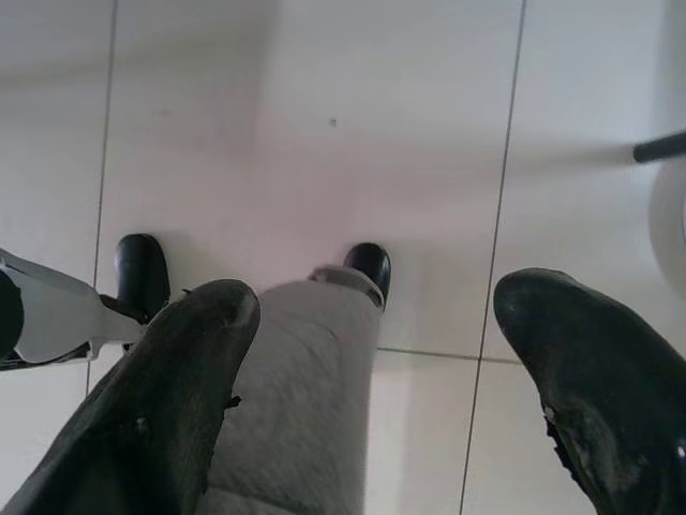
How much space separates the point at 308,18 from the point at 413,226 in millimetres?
337

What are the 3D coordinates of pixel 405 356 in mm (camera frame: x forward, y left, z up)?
(648, -93, -156)

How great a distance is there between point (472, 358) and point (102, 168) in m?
0.617

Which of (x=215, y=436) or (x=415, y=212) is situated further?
(x=415, y=212)

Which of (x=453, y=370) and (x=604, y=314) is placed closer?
(x=604, y=314)

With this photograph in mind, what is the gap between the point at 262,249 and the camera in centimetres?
64.1

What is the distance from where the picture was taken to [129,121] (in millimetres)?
642

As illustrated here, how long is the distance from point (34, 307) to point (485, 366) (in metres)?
0.559

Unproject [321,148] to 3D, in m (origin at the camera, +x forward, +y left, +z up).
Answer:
(0.632, 0.033, 0.150)

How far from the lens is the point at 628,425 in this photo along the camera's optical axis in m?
0.061

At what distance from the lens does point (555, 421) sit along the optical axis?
0.078m

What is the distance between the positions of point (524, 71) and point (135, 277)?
0.634 metres

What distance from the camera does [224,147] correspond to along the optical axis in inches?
25.10

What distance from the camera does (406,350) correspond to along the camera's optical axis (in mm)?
646

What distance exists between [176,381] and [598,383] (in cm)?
6.4

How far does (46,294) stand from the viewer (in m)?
0.381

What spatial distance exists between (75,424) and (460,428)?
665mm

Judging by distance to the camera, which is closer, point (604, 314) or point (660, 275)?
point (604, 314)

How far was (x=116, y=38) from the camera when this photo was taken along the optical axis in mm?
643

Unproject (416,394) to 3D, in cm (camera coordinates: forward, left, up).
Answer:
(64.8, -10.9, -21.2)

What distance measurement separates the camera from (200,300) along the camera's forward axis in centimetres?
8.3
